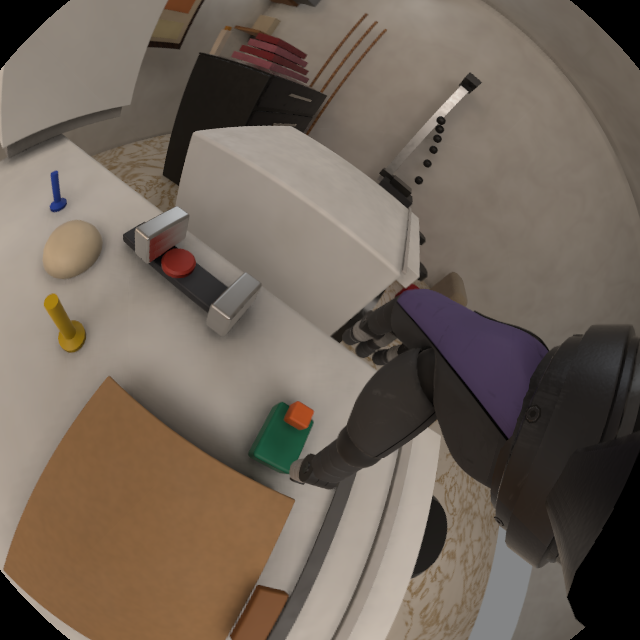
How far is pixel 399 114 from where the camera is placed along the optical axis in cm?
162.3

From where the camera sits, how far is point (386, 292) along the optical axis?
2103 mm

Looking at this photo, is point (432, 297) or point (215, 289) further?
point (215, 289)

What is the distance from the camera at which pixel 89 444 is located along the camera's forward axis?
3.11 inches

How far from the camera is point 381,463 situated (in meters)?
0.208

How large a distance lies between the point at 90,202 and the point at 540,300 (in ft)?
11.884

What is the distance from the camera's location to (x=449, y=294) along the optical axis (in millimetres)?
2057

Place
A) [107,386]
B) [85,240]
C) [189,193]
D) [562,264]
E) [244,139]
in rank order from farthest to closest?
1. [562,264]
2. [189,193]
3. [244,139]
4. [85,240]
5. [107,386]

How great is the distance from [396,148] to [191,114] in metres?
1.804

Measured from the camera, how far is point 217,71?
2.656 ft

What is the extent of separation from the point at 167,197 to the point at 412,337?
189.4 centimetres

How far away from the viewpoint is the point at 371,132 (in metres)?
1.837

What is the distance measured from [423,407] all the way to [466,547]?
232.4cm

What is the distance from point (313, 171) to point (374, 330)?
68.2cm

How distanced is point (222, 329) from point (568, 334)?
13.619ft

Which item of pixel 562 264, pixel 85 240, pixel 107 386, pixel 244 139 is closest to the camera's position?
pixel 107 386

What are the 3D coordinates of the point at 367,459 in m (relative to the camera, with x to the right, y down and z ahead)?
(0.020, 0.057, 0.088)

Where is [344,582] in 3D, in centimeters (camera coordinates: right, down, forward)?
(2.1, 22.5, 12.2)

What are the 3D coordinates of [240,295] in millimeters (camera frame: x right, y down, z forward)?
(-62, -19, 184)

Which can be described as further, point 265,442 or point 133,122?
point 133,122

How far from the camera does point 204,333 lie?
188 millimetres

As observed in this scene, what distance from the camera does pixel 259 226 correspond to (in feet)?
2.030
